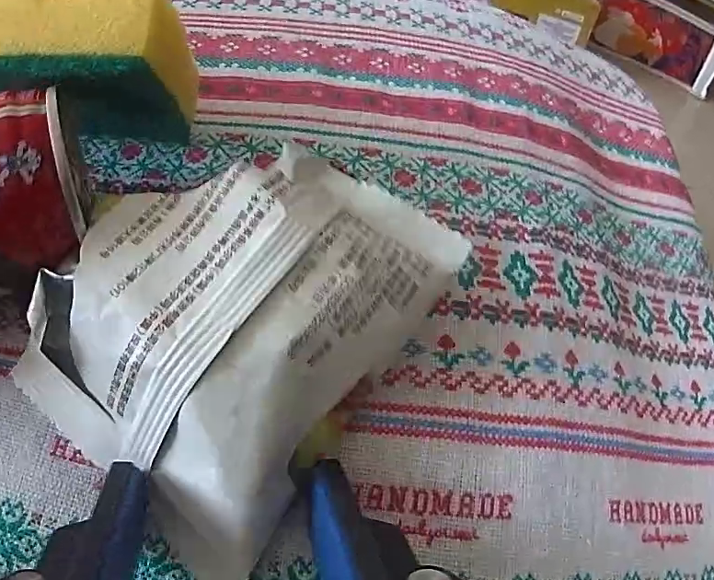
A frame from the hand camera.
distance from the point at (3,63) to the point at (153,540) (mm)?
Answer: 120 mm
does the point at (14,238) sit closer to the lens than the point at (535,454) does
Reply YES or NO.
Answer: YES
Please identify which of the point at (3,63) and the point at (455,159) is nearest the camera.
Answer: the point at (3,63)
What's the depth of the point at (153,540) in this frame (mm)?
Answer: 107 mm
The point at (327,388) — depth (mm)?
Answer: 114 mm
The point at (486,510) — depth (mm)?
Answer: 123 mm
The point at (455,159) is how far from the point at (327,388) (mm)?
Answer: 103 mm
